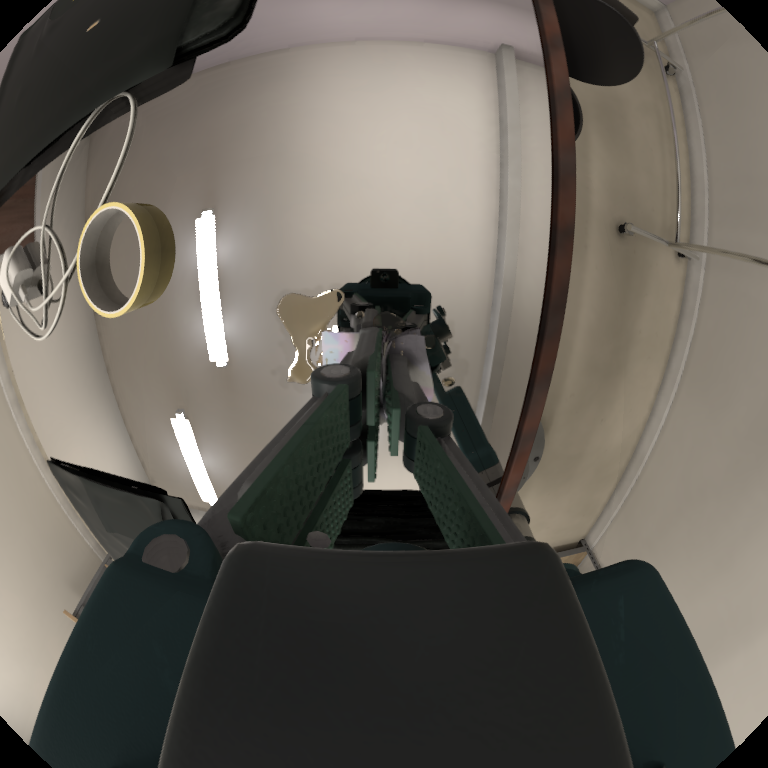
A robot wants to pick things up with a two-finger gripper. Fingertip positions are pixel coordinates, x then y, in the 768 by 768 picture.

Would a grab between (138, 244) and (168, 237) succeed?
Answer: Yes

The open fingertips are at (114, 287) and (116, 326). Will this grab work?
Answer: Yes

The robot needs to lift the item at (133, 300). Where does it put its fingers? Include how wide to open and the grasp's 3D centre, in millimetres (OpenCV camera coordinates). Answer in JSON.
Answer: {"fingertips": [[119, 227], [121, 189]], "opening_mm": 29, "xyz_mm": [-192, -128, 136]}

